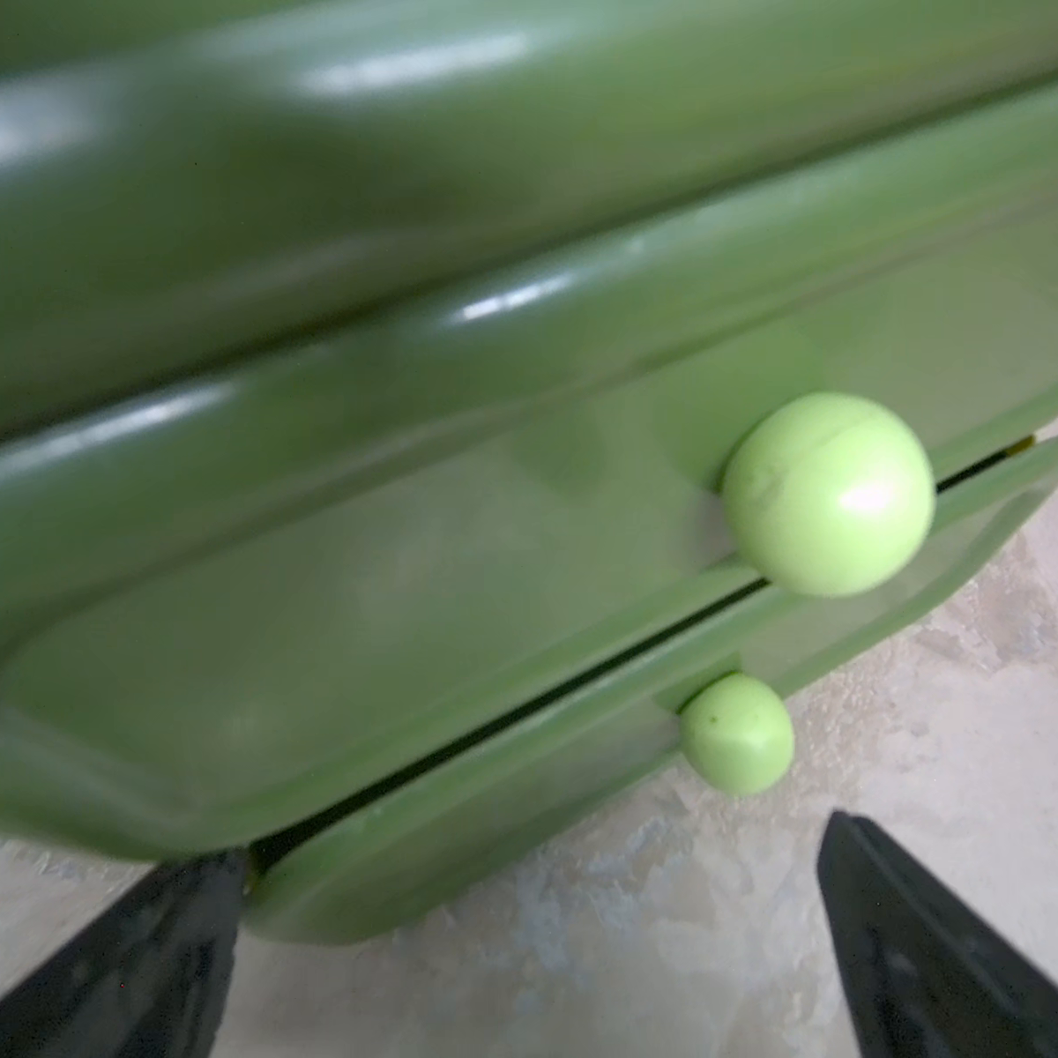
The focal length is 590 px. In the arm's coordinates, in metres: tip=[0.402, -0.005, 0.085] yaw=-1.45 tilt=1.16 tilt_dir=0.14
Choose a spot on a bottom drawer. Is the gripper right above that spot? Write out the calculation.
Bottom drawer: at (547, 825)
Going straight down, the gripper lands at: (557, 914)
Gap right in the picture ~ -0.001 m
Gap up in the picture ~ 0.015 m
Picture right, in the arm's axes = (cos(yaw), sin(yaw)) = (cos(-1.45), sin(-1.45)) = (0.121, -0.993)
Picture up, in the arm's axes = (-sin(yaw), cos(yaw)) = (0.993, 0.121)
Move = gap right * picture right + gap up * picture up = -0.001 * (0.121, -0.993) + 0.015 * (0.993, 0.121) = (0.015, 0.003) m
New position = tip + move = (0.402, -0.005) + (0.015, 0.003) = (0.417, -0.002) m
Length of the move = sqrt(0.015**2 + 0.003**2) = 0.015 m
Lined up (within 0.02 m)? 0.015 < 0.02, so yes
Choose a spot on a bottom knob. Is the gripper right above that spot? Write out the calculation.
Bottom knob: at (737, 733)
Going straight down, the gripper lands at: (557, 914)
Gap right in the picture ~ 0.039 m
Gap up in the picture ~ 0.023 m
Picture right, in the arm's axes = (cos(yaw), sin(yaw)) = (cos(-1.45), sin(-1.45)) = (0.121, -0.993)
Picture up, in the arm's axes = (-sin(yaw), cos(yaw)) = (0.993, 0.121)
Move = gap right * picture right + gap up * picture up = 0.039 * (0.121, -0.993) + 0.023 * (0.993, 0.121) = (0.028, -0.036) m
New position = tip + move = (0.402, -0.005) + (0.028, -0.036) = (0.430, -0.041) m
Length of the move = sqrt(0.028**2 + (-0.036)**2) = 0.046 m
Lined up (within 0.02 m)? 0.046 >= 0.02, so no
